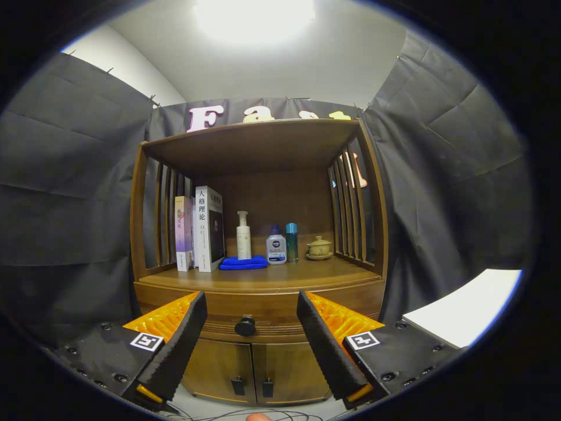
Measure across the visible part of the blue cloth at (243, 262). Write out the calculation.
Real span ≈ 13.1 cm
Edge pixels: (220, 264), (266, 261)
Span in the image = √((266 − 220)² + (264 − 261)²) = 46 px
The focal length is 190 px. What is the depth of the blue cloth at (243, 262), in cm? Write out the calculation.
Depth = focal length × real span / span in the image = 190 × 13.1 / 46 = 54.1 cm
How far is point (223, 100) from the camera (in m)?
1.467
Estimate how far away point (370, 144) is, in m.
0.348
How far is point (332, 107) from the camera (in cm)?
145.7
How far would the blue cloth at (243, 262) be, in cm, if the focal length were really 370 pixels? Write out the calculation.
Depth = focal length × real span / span in the image = 370 × 13.1 / 46 = 105.4 cm
